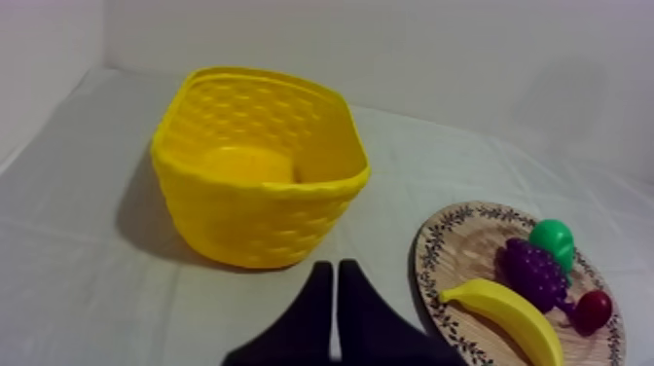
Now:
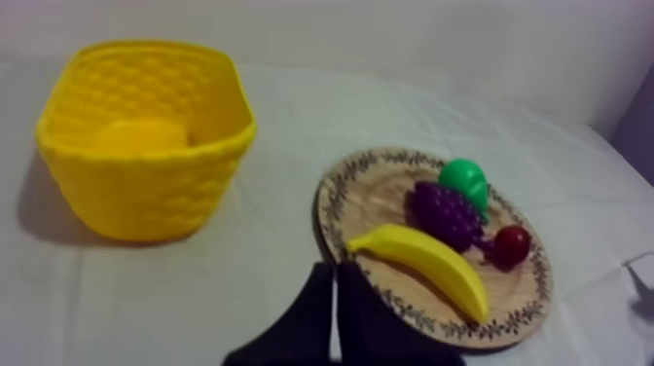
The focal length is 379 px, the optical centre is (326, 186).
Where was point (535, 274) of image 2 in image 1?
[610, 341]
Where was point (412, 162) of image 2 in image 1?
[505, 218]
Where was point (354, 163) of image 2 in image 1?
[451, 214]
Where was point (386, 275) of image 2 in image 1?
[472, 329]
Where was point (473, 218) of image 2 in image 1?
[559, 279]
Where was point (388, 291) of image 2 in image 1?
[473, 344]
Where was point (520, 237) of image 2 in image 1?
[604, 303]
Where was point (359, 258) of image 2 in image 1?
[449, 309]
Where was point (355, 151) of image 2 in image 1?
[453, 203]
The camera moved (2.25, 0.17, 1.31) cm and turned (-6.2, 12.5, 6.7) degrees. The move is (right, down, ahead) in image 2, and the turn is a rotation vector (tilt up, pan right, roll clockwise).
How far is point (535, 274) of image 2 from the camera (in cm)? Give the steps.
Match in image 1: (610, 341)
Lens distortion: too large to triangulate
Estimated depth ≈ 42.2 cm
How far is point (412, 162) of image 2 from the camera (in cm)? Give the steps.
Match in image 1: (505, 218)
Lens distortion: too large to triangulate
Estimated depth ≈ 54.3 cm
